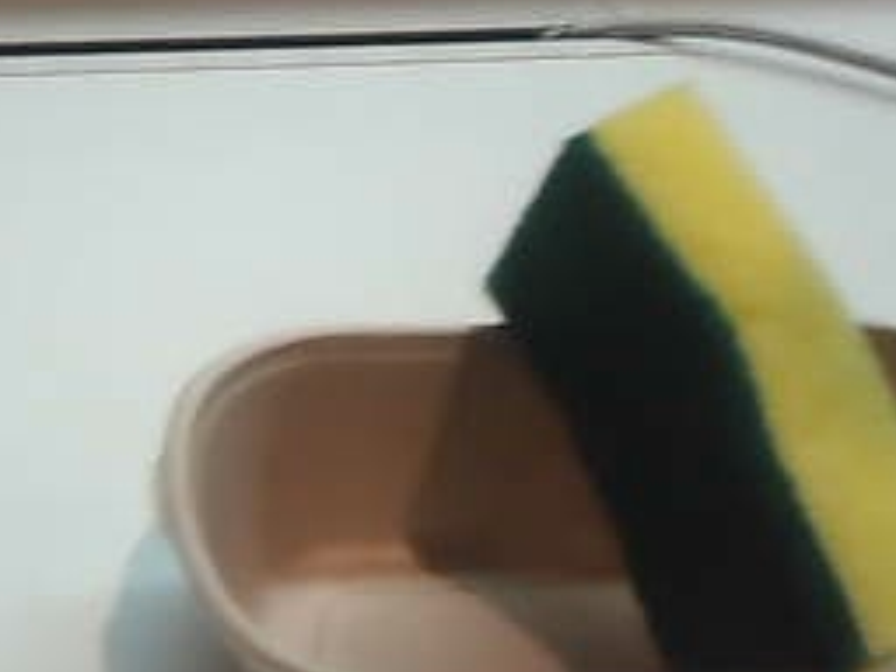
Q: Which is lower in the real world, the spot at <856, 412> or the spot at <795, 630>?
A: spot at <795, 630>
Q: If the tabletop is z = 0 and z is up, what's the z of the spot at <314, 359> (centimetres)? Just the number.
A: 4.4
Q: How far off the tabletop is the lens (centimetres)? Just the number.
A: 23.2
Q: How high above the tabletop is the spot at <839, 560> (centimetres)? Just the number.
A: 6.6
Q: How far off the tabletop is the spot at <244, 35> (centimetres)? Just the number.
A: 0.0
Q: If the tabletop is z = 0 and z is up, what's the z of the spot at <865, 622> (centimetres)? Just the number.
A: 6.0
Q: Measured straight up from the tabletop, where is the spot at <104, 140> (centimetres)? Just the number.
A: 0.0
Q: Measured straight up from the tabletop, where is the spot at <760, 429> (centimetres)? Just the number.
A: 7.6
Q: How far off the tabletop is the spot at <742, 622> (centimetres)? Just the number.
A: 4.3
